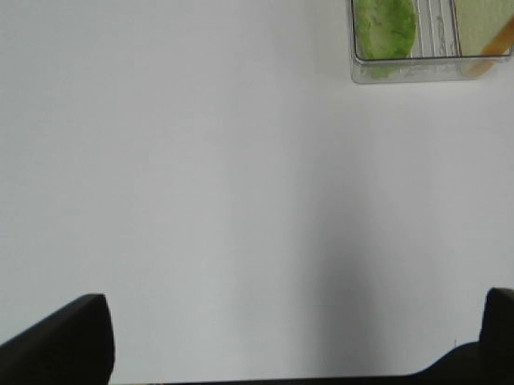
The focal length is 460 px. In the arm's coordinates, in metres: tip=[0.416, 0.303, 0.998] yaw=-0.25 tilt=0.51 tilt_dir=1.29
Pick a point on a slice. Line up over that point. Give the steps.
Slice: pixel (491, 25)
Where the gripper would land: (282, 288)
Gap right in the picture ≈ 0.162 m
Gap up in the picture ≈ 0.211 m
Picture right, in the arm's axes = (cos(yaw), sin(yaw)) = (cos(-0.25), sin(-0.25)) = (0.969, -0.247)
Picture up, in the arm's axes = (-sin(yaw), cos(yaw)) = (0.247, 0.969)
Move = gap right * picture right + gap up * picture up = 0.162 * (0.969, -0.247) + 0.211 * (0.247, 0.969) = (0.209, 0.164) m
Target = tip + move = (0.416, 0.303) + (0.209, 0.164) = (0.625, 0.467) m
Length of the move = sqrt(0.209^2 + 0.164^2) = 0.266 m
Already lined up (within 0.02 m)? 0.266 >= 0.02, so no
